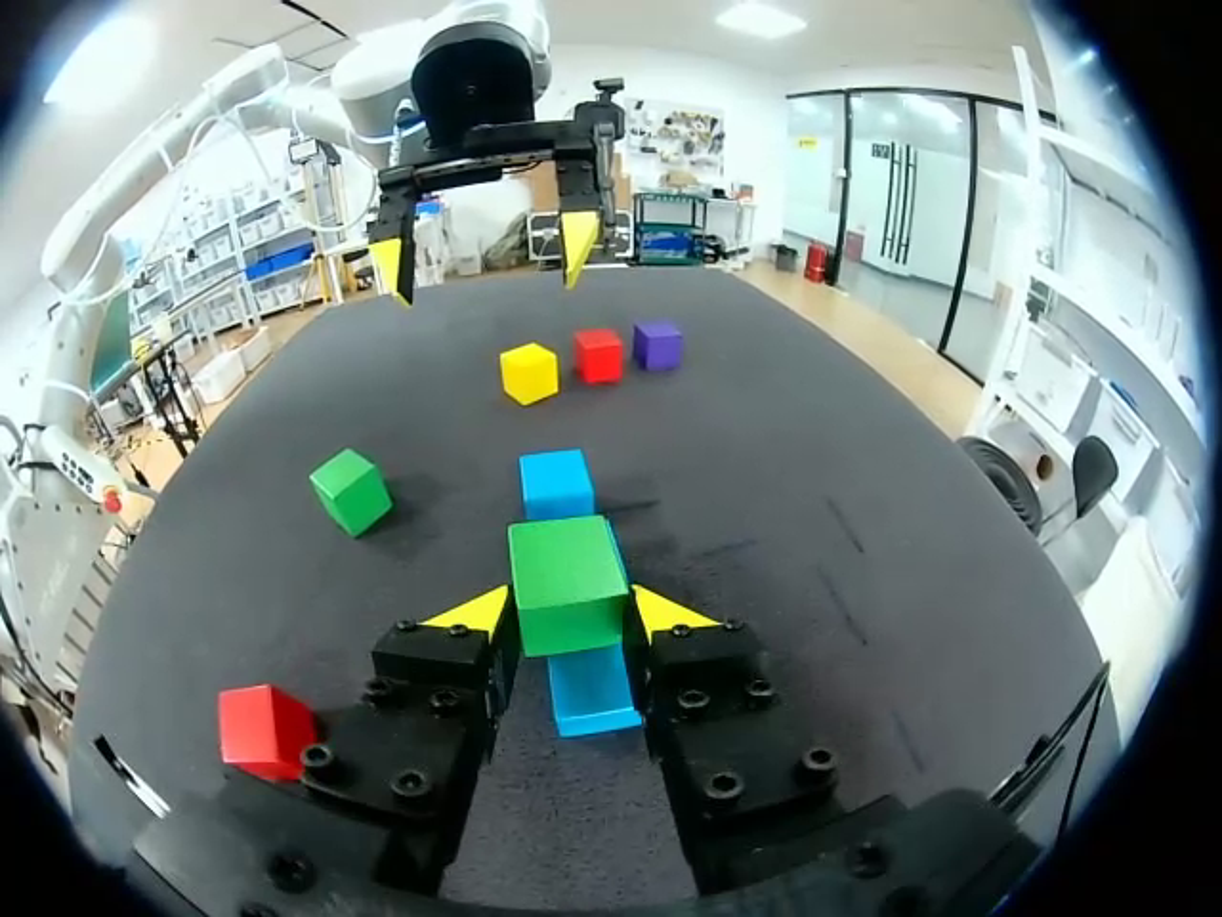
Benchmarked against the small matte green cube near (568, 579), is the yellow cube near (529, 373) farther or closer from the viewer's standpoint? Farther.
Direction in the image for moving the yellow cube near (529, 373) to the small matte green cube near (568, 579)? Answer up or down. Down.
Is the yellow cube near (529, 373) narrow enough to fit in the gripper, which opens to 3 cm? Reply YES or NO. NO.
